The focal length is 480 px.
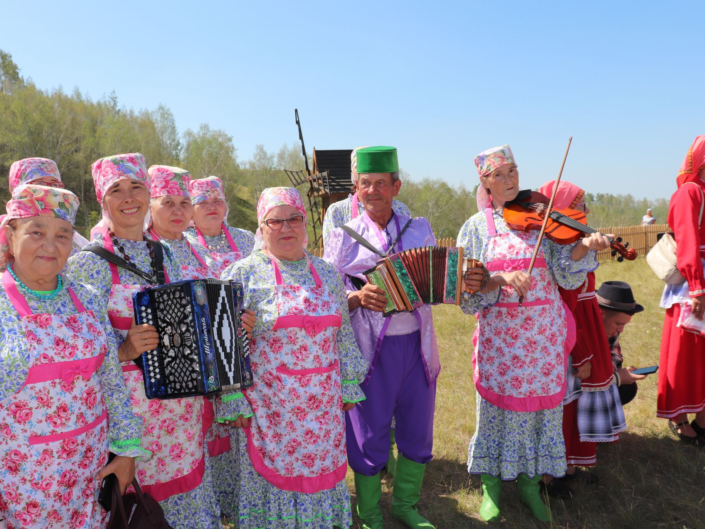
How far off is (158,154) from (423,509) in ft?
136

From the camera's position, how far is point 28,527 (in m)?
2.10

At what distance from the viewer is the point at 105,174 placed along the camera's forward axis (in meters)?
2.79

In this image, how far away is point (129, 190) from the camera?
2.81m

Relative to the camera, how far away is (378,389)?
363 cm

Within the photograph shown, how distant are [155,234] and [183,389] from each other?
5.32 feet

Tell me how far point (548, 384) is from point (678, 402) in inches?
88.1

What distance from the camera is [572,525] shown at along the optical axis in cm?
382

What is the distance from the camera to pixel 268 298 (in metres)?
3.00

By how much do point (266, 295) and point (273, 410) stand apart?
2.36 feet

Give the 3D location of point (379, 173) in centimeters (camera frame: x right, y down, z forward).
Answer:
(20, -69, 366)

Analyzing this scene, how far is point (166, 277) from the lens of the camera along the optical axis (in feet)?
9.35

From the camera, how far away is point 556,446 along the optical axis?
3.86 metres

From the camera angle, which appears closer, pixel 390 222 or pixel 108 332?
pixel 108 332

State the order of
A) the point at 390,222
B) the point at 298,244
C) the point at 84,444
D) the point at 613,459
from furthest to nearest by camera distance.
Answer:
1. the point at 613,459
2. the point at 390,222
3. the point at 298,244
4. the point at 84,444

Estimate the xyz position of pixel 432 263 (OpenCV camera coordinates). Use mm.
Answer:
(543, -7, 3319)

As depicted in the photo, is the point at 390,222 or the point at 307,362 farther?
the point at 390,222

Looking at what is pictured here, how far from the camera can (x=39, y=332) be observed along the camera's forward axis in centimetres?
211

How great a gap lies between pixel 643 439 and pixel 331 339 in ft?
13.4

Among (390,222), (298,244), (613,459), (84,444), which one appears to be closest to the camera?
(84,444)

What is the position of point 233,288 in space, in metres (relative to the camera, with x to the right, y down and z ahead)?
(-0.67, 0.14, 2.68)

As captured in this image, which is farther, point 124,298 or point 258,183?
point 258,183

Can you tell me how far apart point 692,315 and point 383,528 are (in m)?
3.67
